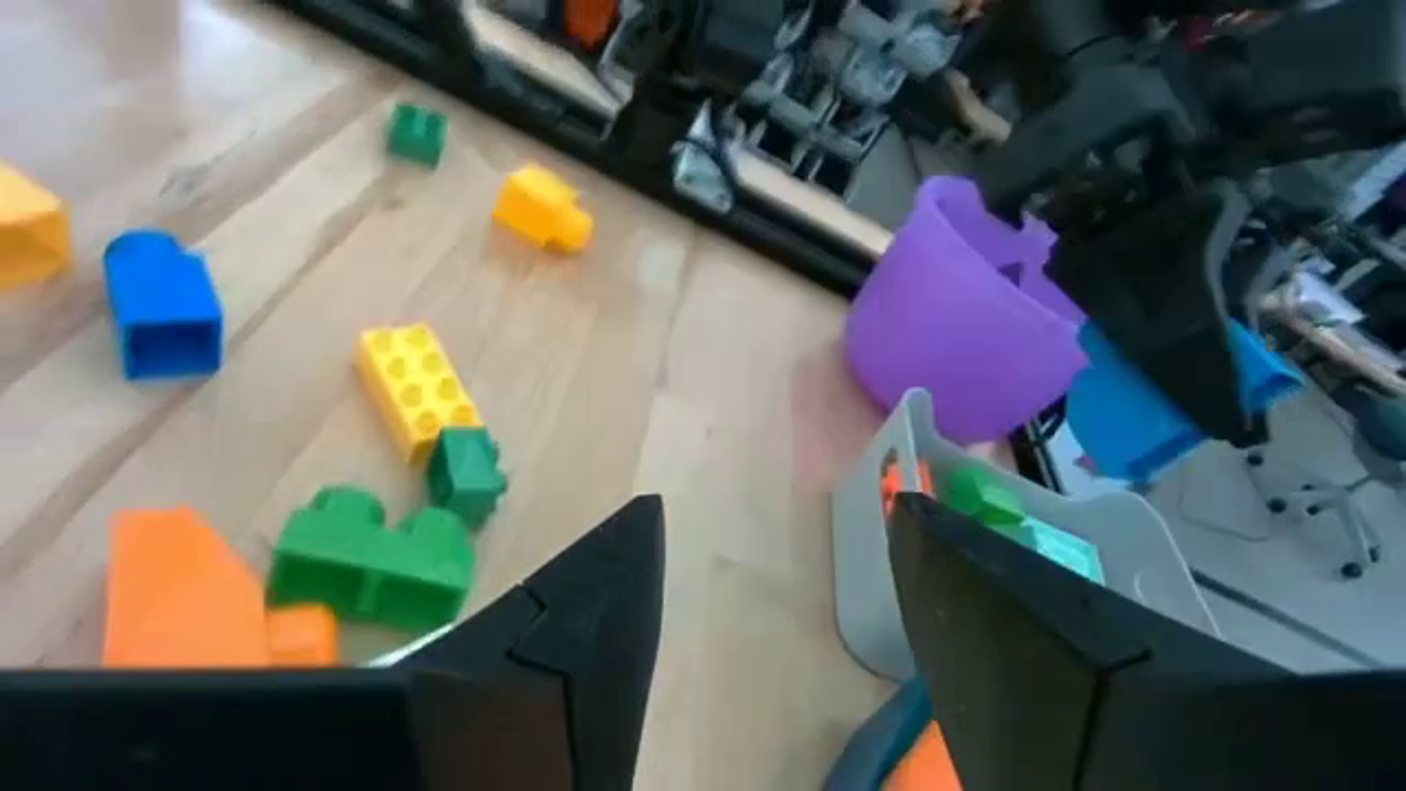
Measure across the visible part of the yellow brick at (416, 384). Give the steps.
Actual span ≈ 3.6 cm
Opposite edges: (379, 406), (451, 365)
Span in the image = √((451 − 379)² + (406 − 365)²) = 83 px
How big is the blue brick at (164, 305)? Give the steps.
Actual span ≈ 6.1 cm
Opposite edges: (155, 230), (174, 376)
Span in the image = √((174 − 155)² + (376 − 230)²) = 147 px
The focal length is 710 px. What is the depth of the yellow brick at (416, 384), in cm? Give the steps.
Distance = focal length × actual span ÷ span in the image = 710 × 3.6 ÷ 83 = 30.8 cm
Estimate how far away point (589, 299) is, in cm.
44.4
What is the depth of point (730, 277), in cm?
54.3
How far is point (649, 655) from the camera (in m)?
0.092
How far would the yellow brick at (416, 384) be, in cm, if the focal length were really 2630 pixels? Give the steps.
Distance = focal length × actual span ÷ span in the image = 2630 × 3.6 ÷ 83 = 114.1 cm
